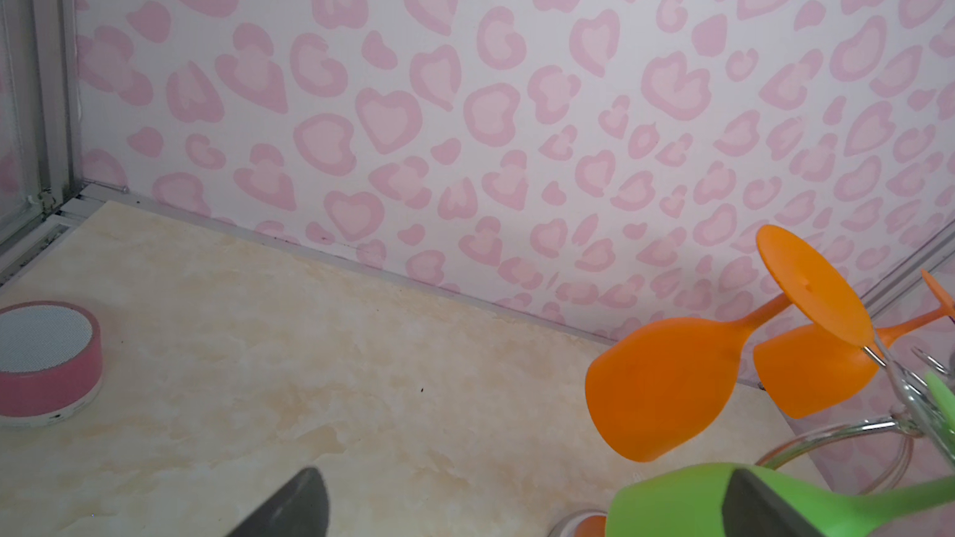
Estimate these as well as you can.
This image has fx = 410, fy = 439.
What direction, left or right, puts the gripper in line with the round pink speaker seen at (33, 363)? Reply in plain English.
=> I'm going with left.
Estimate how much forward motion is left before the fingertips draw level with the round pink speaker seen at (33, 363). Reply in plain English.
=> Looks like 15.3 centimetres.
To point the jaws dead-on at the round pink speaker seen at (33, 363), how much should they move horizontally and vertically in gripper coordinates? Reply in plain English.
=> Move 31.3 centimetres left and 9.0 centimetres down.
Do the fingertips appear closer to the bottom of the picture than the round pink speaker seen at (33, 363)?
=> Yes.
